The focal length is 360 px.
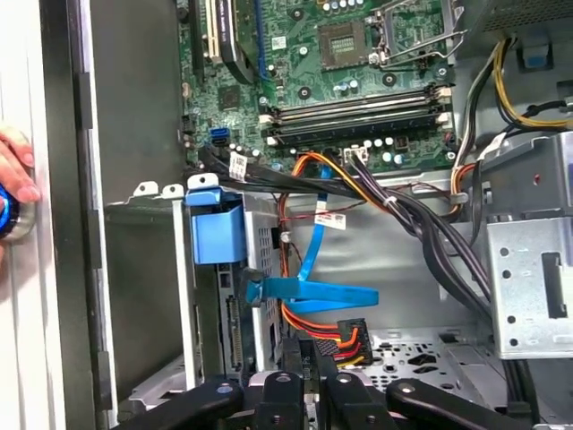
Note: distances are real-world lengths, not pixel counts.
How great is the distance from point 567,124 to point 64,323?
0.339 m

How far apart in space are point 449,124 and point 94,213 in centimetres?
27.6

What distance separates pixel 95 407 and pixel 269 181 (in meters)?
0.173

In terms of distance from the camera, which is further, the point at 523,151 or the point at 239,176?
the point at 239,176

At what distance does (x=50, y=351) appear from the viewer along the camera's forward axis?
0.396 meters

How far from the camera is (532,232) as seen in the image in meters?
0.155

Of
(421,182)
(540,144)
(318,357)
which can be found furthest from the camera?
(421,182)

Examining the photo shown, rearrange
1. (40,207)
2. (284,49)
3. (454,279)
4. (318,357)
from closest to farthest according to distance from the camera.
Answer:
(318,357) < (454,279) < (284,49) < (40,207)

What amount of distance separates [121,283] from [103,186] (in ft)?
0.222

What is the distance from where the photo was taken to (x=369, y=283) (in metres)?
0.327

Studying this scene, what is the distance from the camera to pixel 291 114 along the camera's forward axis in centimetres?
31.9

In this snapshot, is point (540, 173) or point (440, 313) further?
point (440, 313)

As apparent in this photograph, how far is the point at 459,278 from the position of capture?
197 mm

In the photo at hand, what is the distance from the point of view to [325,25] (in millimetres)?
320

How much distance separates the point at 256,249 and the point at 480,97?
0.239 m

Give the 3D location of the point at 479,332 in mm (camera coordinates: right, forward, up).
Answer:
(161, 290, -94)

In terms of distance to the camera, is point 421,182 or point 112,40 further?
point 421,182

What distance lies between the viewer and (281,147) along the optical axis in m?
0.324

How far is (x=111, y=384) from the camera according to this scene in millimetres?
189

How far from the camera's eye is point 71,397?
18.5 cm

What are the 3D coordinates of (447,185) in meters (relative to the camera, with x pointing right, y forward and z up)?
(0.140, 0.304, 0.028)

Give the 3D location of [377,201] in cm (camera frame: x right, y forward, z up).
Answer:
(6.7, 25.5, 1.3)
